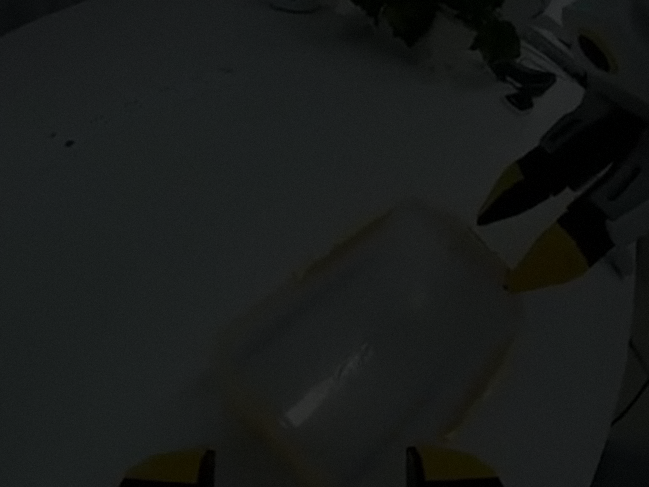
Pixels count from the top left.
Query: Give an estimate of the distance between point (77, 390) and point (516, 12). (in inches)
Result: around 193.6 in
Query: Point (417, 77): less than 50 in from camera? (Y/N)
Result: Y
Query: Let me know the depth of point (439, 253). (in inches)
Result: around 11.9 in
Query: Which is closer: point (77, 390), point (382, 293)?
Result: point (77, 390)
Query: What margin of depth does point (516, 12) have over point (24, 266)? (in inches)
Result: around 117.5 in
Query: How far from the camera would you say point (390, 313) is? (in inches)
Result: around 10.0 in
